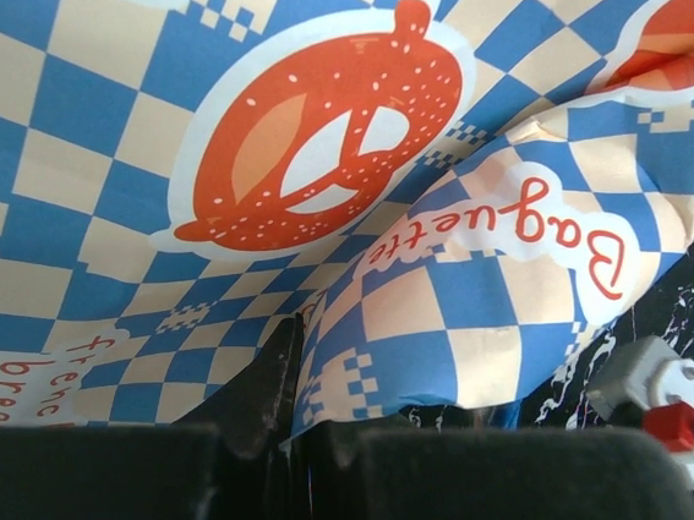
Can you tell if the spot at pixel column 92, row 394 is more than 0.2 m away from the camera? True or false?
False

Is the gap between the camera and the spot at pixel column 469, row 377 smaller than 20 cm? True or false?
True

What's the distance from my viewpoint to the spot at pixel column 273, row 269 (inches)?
5.0 in or so.

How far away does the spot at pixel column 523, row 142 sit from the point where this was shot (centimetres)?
11.3 cm from the camera.

